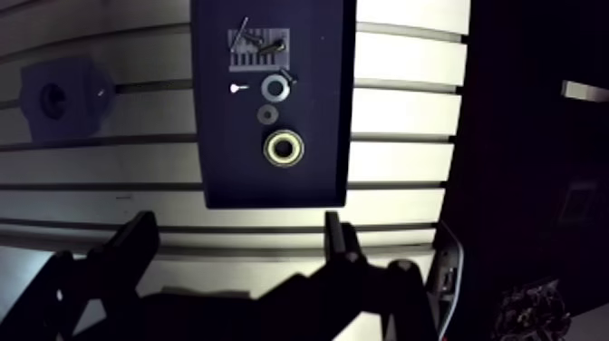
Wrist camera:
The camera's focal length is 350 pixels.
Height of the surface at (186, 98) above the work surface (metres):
0.000
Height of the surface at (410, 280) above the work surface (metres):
0.214
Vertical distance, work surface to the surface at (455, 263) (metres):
0.015
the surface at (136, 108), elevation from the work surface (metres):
0.000
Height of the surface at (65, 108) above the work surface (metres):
0.019
